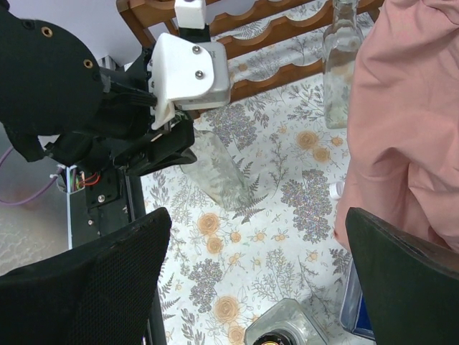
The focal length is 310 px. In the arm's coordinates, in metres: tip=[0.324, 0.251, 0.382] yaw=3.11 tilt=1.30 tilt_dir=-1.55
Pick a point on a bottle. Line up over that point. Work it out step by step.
Bottle: pixel (343, 37)
Going straight down, the gripper lands at: (307, 283)
Gap right in the picture ≈ 0.078 m
Gap up in the picture ≈ 0.284 m
Picture right, in the arm's axes = (cos(yaw), sin(yaw)) = (cos(3.11), sin(3.11)) = (-1.000, 0.032)
Picture up, in the arm's axes = (-sin(yaw), cos(yaw)) = (-0.032, -1.000)
Move = gap right × picture right + gap up × picture up = 0.078 × (-1.000, 0.032) + 0.284 × (-0.032, -1.000) = (-0.087, -0.282) m
Goal = tip + move = (0.324, 0.251) + (-0.087, -0.282) = (0.237, -0.031) m
Length of the move = √((-0.087)² + (-0.282)²) = 0.295 m
Lined up before moving (within 0.02 m)? 0.295 ≥ 0.02, so no
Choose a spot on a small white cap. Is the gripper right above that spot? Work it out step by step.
Small white cap: pixel (335, 187)
Going straight down, the gripper lands at: (307, 283)
Gap right in the picture ≈ 0.058 m
Gap up in the picture ≈ 0.151 m
Picture right, in the arm's axes = (cos(yaw), sin(yaw)) = (cos(3.11), sin(3.11)) = (-1.000, 0.032)
Picture up, in the arm's axes = (-sin(yaw), cos(yaw)) = (-0.032, -1.000)
Move = gap right × picture right + gap up × picture up = 0.058 × (-1.000, 0.032) + 0.151 × (-0.032, -1.000) = (-0.063, -0.149) m
Goal = tip + move = (0.324, 0.251) + (-0.063, -0.149) = (0.261, 0.102) m
Length of the move = √((-0.063)² + (-0.149)²) = 0.162 m
Lined up (within 0.02 m)? 0.162 ≥ 0.02, so no
